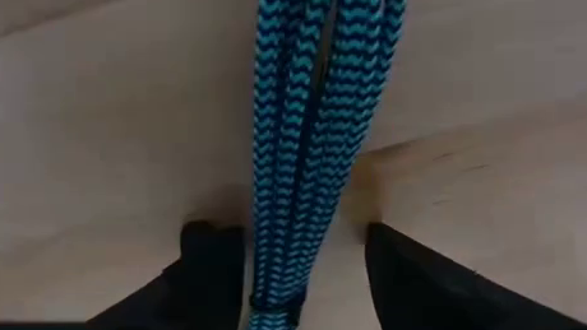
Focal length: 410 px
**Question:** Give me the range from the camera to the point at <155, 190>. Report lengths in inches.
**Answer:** 4.3

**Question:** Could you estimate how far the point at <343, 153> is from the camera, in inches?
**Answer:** 3.5

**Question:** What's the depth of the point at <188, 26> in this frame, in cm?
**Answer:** 8.5

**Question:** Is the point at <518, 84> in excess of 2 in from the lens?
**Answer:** Yep.

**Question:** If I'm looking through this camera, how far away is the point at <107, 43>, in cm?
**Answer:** 8.5

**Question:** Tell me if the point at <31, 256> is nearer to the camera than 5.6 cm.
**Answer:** Nope.

